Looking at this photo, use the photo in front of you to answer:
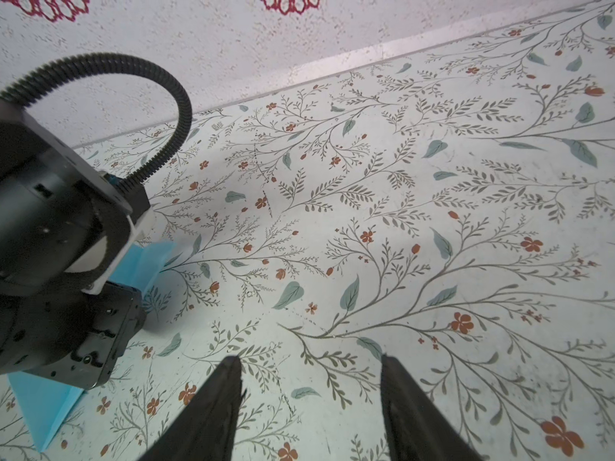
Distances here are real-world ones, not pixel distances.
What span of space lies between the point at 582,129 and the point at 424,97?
16.6cm

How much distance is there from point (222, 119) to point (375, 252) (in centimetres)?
36.3

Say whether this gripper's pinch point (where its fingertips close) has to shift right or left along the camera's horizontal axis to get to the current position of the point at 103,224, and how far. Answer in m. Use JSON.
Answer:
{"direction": "left", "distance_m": 0.107}

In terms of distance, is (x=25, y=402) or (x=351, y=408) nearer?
(x=351, y=408)

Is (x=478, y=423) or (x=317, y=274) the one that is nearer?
(x=478, y=423)

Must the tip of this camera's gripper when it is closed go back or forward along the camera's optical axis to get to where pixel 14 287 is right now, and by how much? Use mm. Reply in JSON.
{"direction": "forward", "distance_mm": 24}

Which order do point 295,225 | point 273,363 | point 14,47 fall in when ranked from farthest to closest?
point 14,47
point 295,225
point 273,363

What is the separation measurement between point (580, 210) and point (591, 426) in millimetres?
156

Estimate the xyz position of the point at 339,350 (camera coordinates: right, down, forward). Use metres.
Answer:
(0.028, 0.096, 0.221)

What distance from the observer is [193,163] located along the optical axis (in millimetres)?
416

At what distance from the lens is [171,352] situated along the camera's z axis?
264mm

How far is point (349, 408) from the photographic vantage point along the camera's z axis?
199 millimetres

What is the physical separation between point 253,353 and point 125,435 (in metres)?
0.132

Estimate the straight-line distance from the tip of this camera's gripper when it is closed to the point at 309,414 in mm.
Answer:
139

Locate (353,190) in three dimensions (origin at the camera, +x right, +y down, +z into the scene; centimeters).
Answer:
(5.4, -4.4, 29.9)

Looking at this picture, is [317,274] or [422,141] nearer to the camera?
[317,274]

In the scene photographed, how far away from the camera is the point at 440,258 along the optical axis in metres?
0.234

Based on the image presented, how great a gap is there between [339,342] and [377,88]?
338mm

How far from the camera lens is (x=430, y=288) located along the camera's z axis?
22.4 cm

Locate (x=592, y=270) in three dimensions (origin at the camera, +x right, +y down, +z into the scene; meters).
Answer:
(0.221, 0.029, 0.197)

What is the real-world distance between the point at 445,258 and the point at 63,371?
1.024 ft

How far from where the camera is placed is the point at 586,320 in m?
0.184

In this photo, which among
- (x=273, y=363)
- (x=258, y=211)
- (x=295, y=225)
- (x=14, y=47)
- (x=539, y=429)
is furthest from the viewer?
(x=14, y=47)

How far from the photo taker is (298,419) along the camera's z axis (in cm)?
20.6

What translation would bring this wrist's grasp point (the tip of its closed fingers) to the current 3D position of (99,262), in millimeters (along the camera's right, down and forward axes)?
(-124, -30, 59)

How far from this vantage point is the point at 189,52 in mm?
456

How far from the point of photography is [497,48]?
34.8cm
